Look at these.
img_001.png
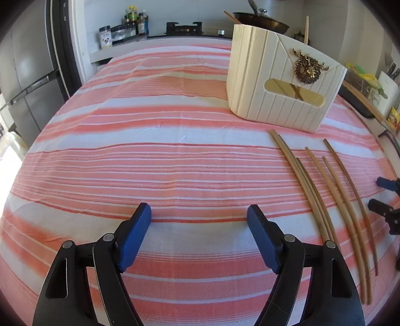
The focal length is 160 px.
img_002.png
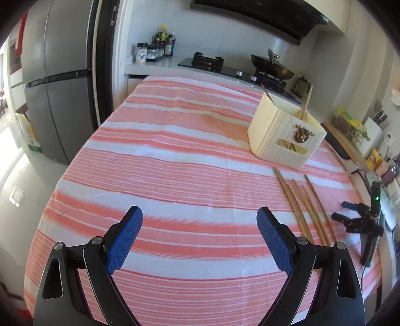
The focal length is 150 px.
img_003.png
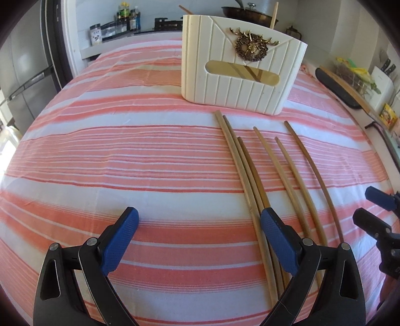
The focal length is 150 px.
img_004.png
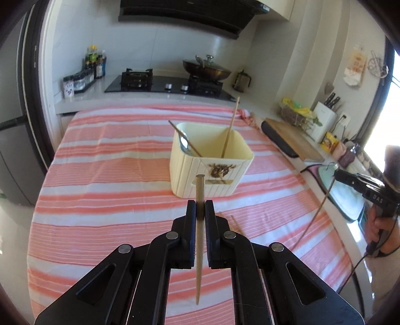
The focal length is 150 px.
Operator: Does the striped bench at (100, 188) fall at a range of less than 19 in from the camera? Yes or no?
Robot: Yes.
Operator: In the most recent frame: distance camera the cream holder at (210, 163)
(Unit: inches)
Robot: 11.2
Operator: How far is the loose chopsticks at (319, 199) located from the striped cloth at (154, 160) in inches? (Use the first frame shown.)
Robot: 7.0
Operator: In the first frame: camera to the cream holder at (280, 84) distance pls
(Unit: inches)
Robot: 6.0
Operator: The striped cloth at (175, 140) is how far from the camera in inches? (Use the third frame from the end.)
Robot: 12.2
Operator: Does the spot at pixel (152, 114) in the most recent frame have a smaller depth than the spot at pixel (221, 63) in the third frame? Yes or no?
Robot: No.
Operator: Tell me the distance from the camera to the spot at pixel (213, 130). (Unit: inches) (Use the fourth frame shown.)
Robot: 15.0
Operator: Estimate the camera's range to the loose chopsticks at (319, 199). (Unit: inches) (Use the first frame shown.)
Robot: 4.9
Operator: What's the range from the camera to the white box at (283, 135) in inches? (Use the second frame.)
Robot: 11.2
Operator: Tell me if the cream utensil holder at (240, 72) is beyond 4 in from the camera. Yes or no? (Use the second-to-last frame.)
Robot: Yes.
